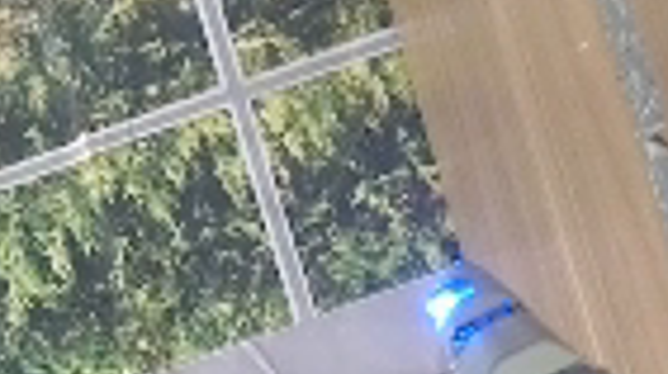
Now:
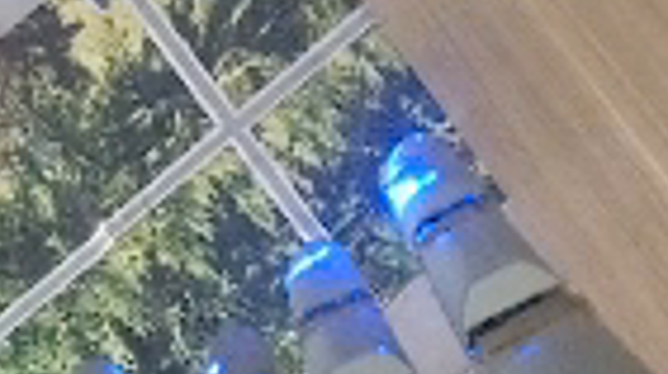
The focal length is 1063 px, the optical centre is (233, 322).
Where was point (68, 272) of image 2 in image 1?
[37, 168]
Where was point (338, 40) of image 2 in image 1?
[359, 51]
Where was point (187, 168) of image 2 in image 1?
[180, 114]
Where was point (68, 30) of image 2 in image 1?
out of view
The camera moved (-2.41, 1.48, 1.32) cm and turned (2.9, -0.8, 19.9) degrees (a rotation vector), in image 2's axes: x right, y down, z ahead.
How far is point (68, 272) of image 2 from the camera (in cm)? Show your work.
In image 1: (37, 168)
Lens distortion: small, but non-square pixels can throw off triangulation
Depth ≈ 54.7 cm
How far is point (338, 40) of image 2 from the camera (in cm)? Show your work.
In image 1: (359, 51)
Lens distortion: small, but non-square pixels can throw off triangulation
Depth ≈ 55.1 cm
